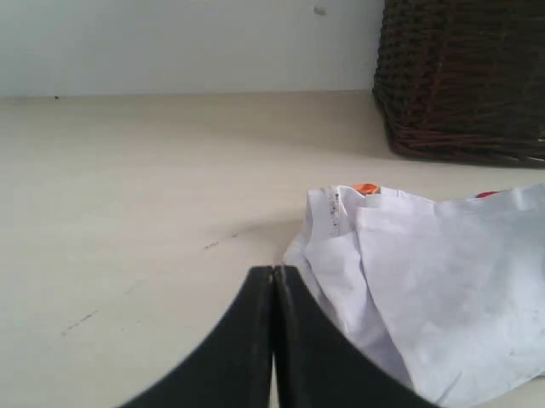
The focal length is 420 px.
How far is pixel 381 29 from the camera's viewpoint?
626 millimetres

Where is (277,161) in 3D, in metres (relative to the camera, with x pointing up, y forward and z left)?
(0.030, 0.512, -0.008)

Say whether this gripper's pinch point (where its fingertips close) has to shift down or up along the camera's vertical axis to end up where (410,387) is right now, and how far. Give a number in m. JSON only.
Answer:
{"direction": "down", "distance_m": 0.091}

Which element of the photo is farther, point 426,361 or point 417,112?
point 417,112

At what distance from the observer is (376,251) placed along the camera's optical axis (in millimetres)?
343

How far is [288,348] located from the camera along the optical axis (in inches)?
3.10

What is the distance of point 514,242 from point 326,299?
0.164 m

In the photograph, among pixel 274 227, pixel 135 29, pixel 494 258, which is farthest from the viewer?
pixel 135 29

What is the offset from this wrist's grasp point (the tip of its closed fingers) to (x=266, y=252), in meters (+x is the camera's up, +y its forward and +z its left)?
(-0.029, 0.261, 0.005)

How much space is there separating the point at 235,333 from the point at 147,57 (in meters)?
0.618

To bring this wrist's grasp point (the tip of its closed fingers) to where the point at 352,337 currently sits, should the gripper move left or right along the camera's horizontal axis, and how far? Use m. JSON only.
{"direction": "right", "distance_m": 0.055}

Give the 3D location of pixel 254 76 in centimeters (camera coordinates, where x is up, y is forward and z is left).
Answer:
(17.1, 66.2, 2.6)

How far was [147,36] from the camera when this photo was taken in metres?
0.613

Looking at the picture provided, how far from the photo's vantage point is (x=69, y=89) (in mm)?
649

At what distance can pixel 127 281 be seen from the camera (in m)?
0.350

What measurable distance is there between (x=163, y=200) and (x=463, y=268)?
291 mm

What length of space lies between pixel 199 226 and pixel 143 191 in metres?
0.089

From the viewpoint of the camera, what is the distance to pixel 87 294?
33.9 centimetres

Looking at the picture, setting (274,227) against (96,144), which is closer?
(274,227)

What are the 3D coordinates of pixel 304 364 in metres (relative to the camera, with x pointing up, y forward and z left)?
(-0.030, 0.070, -0.006)

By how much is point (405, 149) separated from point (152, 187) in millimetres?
303

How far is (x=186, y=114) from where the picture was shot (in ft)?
2.012

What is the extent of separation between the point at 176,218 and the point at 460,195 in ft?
0.994

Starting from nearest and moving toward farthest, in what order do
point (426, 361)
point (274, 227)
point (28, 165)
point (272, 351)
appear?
point (272, 351) < point (426, 361) < point (274, 227) < point (28, 165)

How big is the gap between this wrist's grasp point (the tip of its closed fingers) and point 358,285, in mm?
217

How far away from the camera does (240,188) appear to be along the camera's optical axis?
462mm

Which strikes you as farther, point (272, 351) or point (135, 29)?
point (135, 29)
